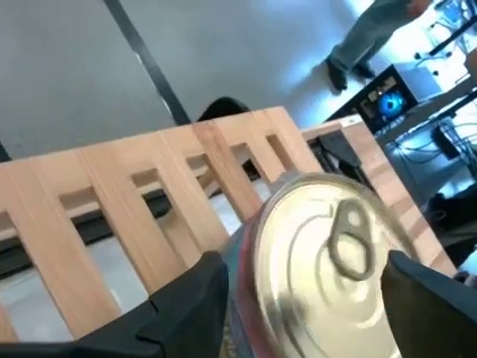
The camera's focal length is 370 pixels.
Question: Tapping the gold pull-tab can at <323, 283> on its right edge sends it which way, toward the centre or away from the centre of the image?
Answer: Toward the centre

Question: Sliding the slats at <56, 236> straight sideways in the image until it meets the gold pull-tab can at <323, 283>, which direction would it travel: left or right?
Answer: Right

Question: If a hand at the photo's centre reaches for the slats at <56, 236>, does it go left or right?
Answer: Left

